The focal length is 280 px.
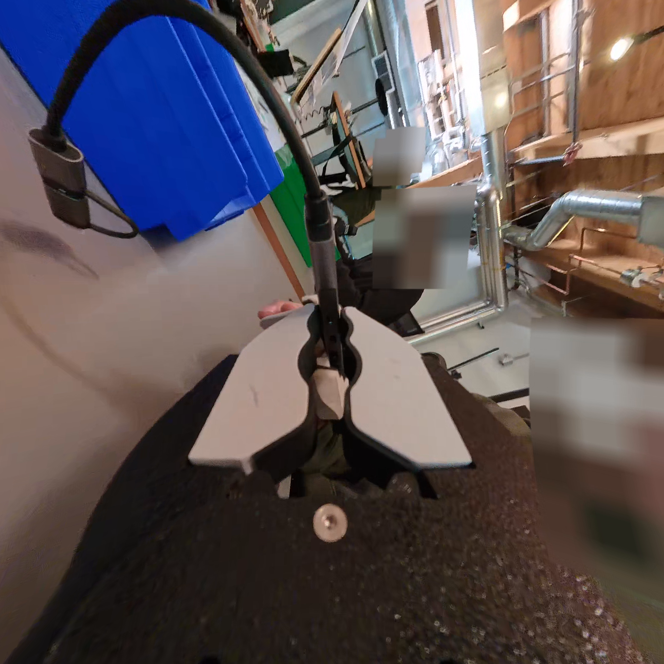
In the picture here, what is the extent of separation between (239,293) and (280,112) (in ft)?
0.99

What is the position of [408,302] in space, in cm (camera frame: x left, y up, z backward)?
(-32.0, 12.2, -116.8)

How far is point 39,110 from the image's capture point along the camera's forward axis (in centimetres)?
17.8

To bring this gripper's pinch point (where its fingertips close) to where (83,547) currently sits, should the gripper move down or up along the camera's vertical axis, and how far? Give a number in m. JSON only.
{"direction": "down", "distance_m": 0.049}

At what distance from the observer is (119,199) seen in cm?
20.8

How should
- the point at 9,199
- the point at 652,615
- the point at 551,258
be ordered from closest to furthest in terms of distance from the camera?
the point at 9,199, the point at 652,615, the point at 551,258

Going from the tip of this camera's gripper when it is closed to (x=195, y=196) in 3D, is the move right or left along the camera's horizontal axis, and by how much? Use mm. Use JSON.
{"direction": "left", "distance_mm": 99}

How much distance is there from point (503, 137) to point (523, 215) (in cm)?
89.3

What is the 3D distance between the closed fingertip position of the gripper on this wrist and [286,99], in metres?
1.07

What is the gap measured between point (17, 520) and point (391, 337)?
0.519 feet

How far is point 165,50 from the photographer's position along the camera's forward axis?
161mm

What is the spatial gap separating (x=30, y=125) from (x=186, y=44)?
0.24m

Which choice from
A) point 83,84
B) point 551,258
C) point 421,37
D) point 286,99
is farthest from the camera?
point 421,37

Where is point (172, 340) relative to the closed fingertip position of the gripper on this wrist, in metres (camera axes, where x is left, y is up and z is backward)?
(0.124, -0.017, -0.073)

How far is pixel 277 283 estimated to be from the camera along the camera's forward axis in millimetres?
533

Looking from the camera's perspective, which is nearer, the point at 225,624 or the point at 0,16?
the point at 225,624

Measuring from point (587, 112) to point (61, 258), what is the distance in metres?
4.20

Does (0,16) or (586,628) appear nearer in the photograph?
(586,628)

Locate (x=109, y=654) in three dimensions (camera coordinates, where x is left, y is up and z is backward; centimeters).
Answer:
(2.9, -4.2, -3.6)

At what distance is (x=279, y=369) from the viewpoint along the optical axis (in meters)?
0.09

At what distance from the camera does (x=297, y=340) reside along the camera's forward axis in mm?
101

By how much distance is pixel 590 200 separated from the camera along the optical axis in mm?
2171

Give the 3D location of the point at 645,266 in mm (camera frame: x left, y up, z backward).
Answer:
(-2846, 594, -2526)

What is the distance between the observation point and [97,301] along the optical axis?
0.554 ft

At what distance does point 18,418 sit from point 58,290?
0.226ft

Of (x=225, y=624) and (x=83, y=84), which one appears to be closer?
(x=225, y=624)

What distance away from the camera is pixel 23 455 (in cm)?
11.4
